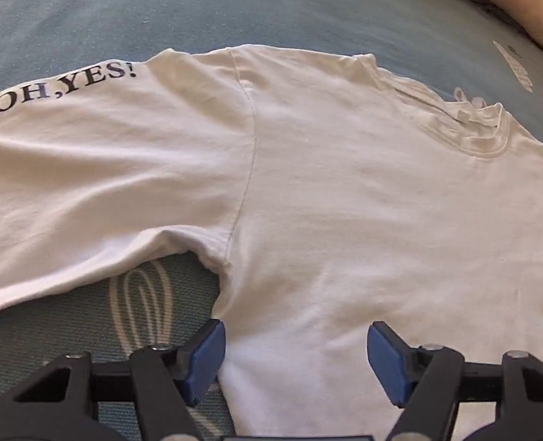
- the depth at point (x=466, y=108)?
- 357mm
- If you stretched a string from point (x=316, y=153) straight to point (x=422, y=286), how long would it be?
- 102mm
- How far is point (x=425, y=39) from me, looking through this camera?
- 429mm
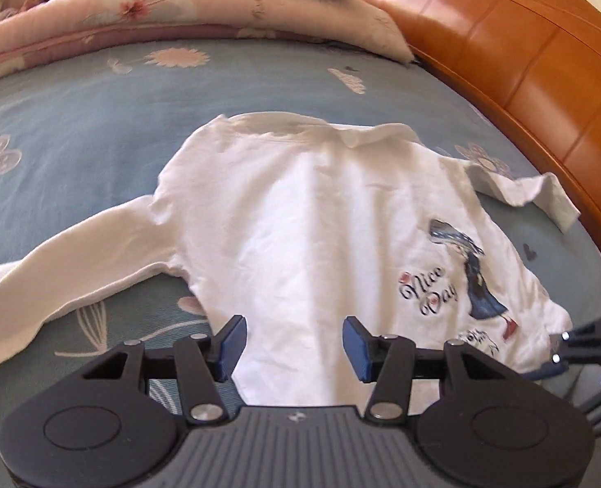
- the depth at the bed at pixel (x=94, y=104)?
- 371mm
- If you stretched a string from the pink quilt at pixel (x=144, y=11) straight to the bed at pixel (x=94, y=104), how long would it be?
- 376mm
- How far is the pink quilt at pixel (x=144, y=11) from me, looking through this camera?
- 508mm
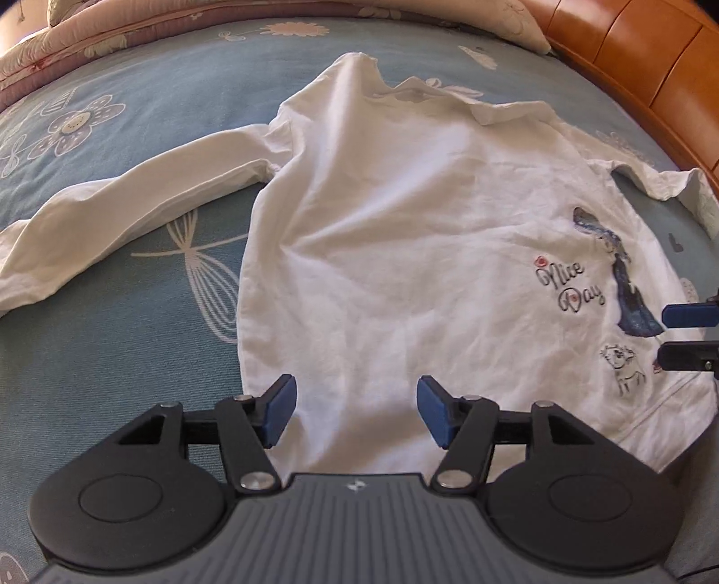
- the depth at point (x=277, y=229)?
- 210mm
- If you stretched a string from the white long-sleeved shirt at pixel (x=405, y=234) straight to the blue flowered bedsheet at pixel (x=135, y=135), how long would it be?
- 314mm
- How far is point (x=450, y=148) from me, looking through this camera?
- 299mm
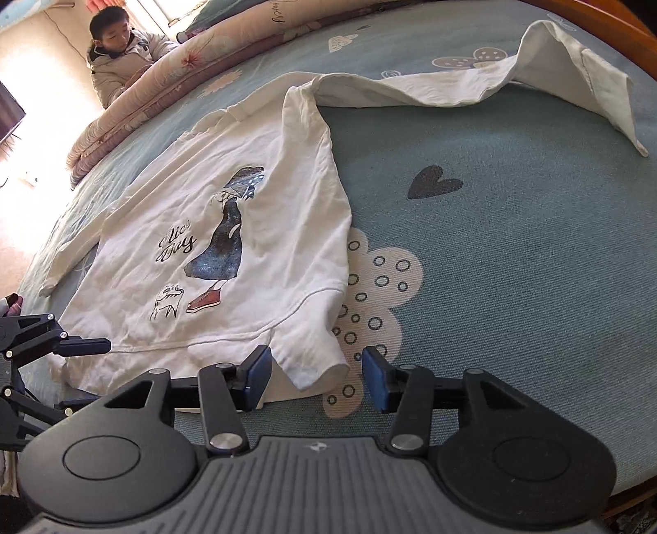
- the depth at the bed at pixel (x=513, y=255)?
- 157mm
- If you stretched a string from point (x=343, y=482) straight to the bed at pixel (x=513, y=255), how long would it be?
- 167mm
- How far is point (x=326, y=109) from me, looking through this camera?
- 330mm
